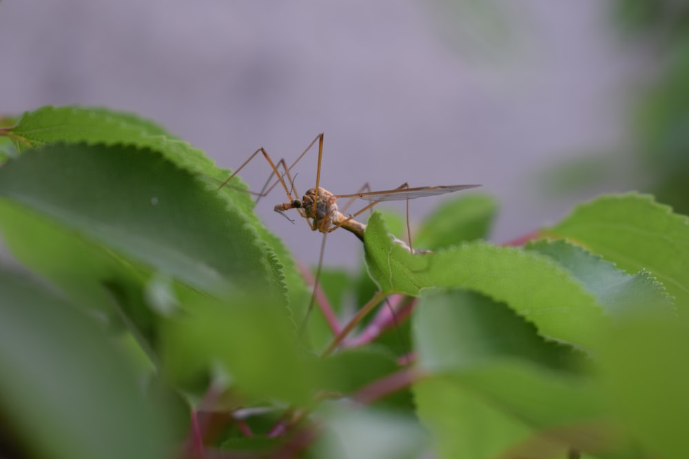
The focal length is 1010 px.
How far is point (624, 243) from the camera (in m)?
0.133
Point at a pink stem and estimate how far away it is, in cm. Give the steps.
Location: (384, 320)
Edges: (347, 347), (415, 300)
Apparent size = √((415 − 347)² + (347 − 300)²) = 83 px
True size ≈ 1.1 cm
Depth = focal length × true size / apparent size = 1010 × 1.1 / 83 = 13.4 cm
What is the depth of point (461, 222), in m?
0.151
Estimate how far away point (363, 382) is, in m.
0.105
